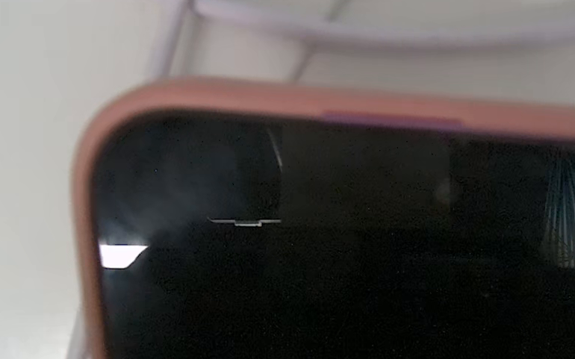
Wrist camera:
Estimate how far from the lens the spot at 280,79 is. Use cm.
Approximately 10.6 centimeters.
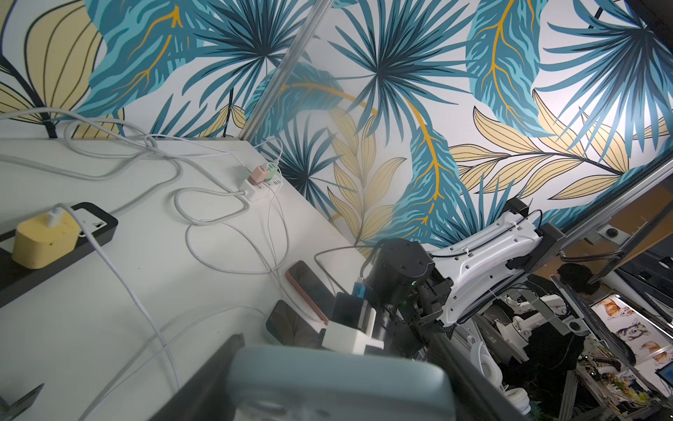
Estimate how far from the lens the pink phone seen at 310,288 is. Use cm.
Approximately 53.5 centimeters.
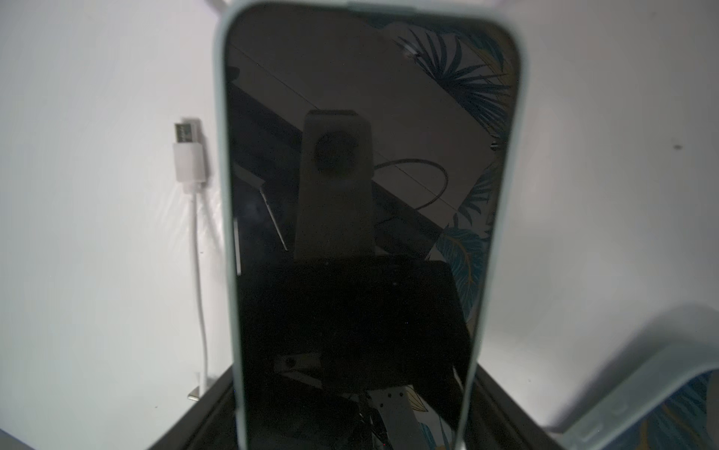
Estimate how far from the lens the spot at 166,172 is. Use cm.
Approximately 10.3 centimeters.
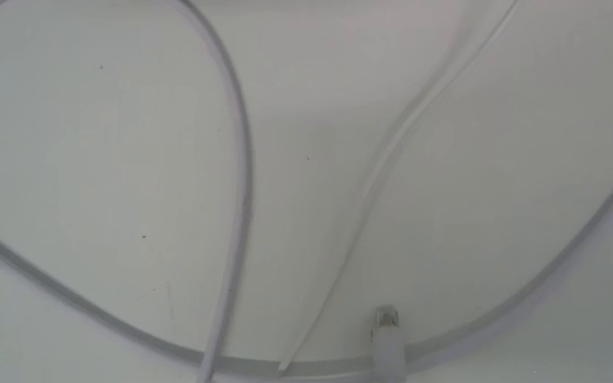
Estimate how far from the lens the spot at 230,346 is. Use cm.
Approximately 15.8 centimeters.
